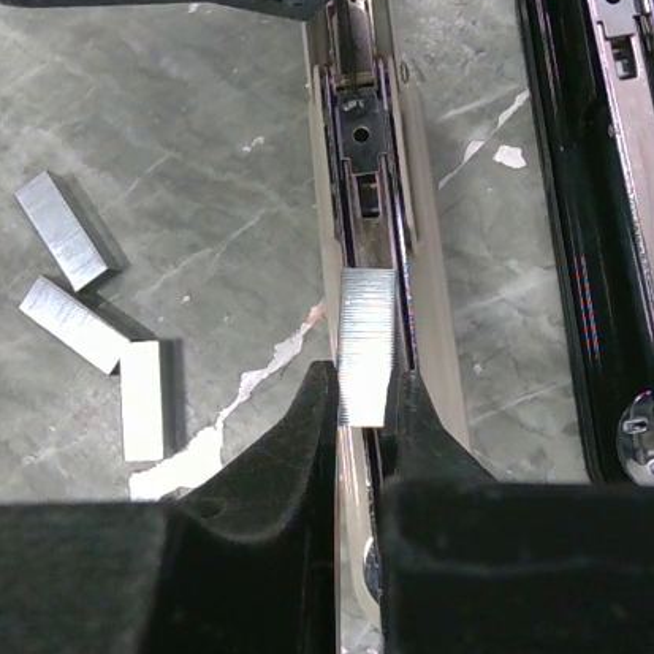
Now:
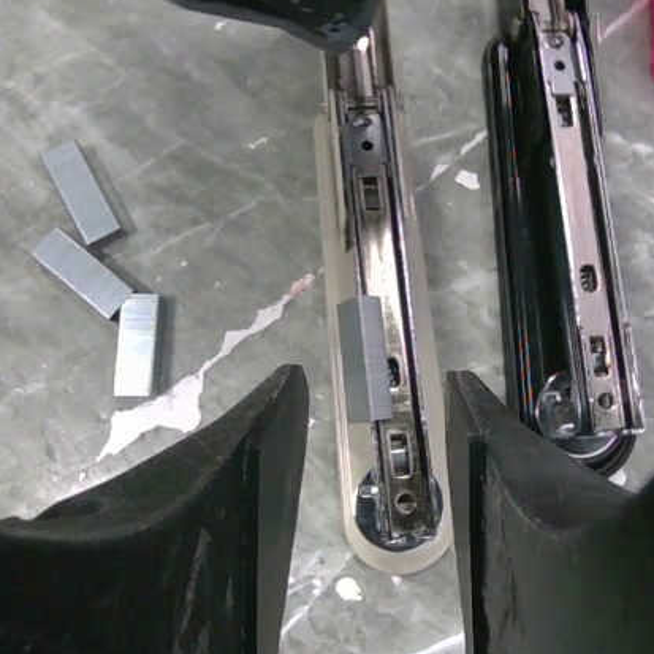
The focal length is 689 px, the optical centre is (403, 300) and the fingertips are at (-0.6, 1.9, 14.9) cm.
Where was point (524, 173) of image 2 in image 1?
[578, 142]
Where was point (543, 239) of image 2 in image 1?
[609, 225]
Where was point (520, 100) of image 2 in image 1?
[566, 48]
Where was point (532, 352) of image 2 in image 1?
[606, 368]
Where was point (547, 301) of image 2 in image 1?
[619, 303]
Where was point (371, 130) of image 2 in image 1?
[366, 114]
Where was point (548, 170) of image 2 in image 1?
[607, 139]
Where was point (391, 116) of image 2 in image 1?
[390, 93]
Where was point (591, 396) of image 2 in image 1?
out of view
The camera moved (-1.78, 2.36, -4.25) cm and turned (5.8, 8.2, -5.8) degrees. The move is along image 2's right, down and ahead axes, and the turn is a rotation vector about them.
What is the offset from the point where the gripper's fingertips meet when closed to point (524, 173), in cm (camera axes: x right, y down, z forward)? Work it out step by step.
Same point in image 1: (578, 142)
Lens distortion: small
With the camera's turn undone = (578, 142) rotated by (-5.8, -8.2, 5.8) degrees = (485, 230)
Parallax in y = 230 − 173 = 57 px
Pixels from centre = 230 − 300 = -70 px
Depth = (focal length × move down − pixels from centre × move ahead) ÷ parallax = (689 × 2.36 − (-70) × (-4.25)) ÷ 57 = (1626.04 − 297.5) ÷ 57 = 1328.54 ÷ 57 = 23.3 cm
Right of the camera = (x − centre x) × depth ÷ focal length = (524 − 403) × 23.3 ÷ 689 = 4.1 cm
Down from the camera = (y − centre y) × depth ÷ focal length = (173 − 300) × 23.3 ÷ 689 = -4.3 cm
From the fingertips = (right, down, depth) − fingertips = (4.1, -4.3, 23.3) − (-0.6, 1.9, 14.9) = (4.7, -6.2, 8.4) cm
Between the fingers? no
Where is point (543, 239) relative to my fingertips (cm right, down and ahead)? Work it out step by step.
Same point in image 1: (609, 225)
Lens distortion: small
With the camera's turn undone = (609, 225) rotated by (-5.8, -8.2, 5.8) degrees = (507, 312)
Parallax in y = 312 − 239 = 73 px
Pixels from centre = 312 − 300 = 12 px
Depth = (focal length × move down − pixels from centre × move ahead) ÷ parallax = (689 × 2.36 − 12 × (-4.25)) ÷ 73 = (1626.04 − (-51)) ÷ 73 = 1677.04 ÷ 73 = 23.0 cm
Right of the camera = (x − centre x) × depth ÷ focal length = (543 − 403) × 23.0 ÷ 689 = 4.7 cm
Down from the camera = (y − centre y) × depth ÷ focal length = (239 − 300) × 23.0 ÷ 689 = -2.0 cm
From the fingertips = (right, down, depth) − fingertips = (4.7, -2.0, 23.0) − (-0.6, 1.9, 14.9) = (5.3, -3.9, 8.1) cm
Between the fingers? no
